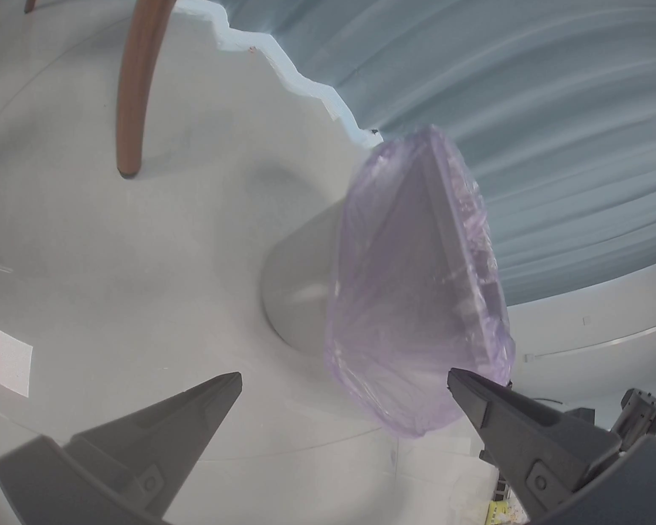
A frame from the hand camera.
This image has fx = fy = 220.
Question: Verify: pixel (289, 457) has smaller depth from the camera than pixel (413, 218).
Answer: No

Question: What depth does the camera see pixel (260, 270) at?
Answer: About 28.4 cm

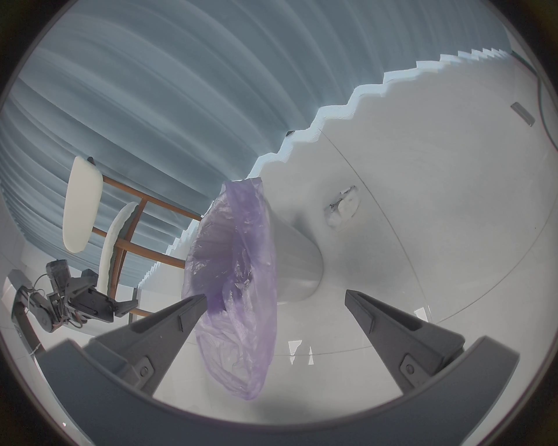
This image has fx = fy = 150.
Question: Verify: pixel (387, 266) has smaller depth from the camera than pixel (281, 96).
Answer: Yes

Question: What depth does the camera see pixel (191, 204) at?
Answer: About 79.9 cm

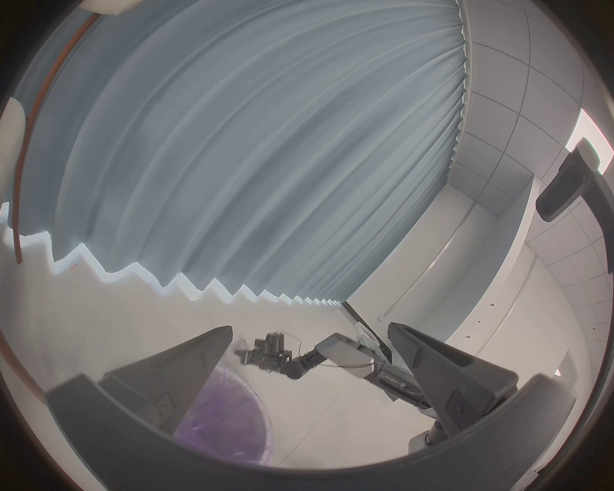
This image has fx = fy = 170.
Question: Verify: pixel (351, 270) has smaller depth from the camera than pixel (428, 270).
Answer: Yes

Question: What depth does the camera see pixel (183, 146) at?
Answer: About 33.6 cm

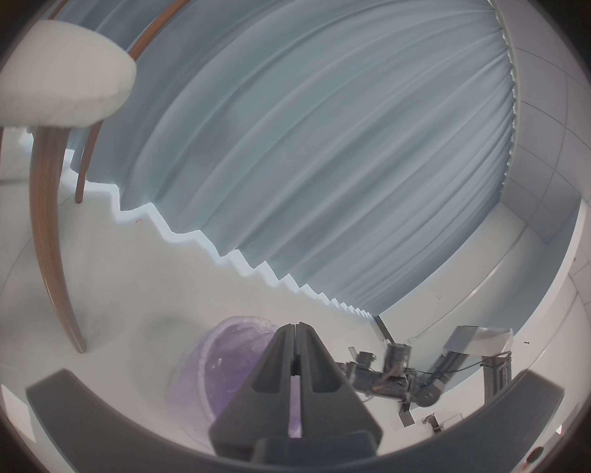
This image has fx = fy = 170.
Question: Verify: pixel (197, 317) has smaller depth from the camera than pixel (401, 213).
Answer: Yes

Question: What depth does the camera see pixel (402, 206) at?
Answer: About 84.4 cm

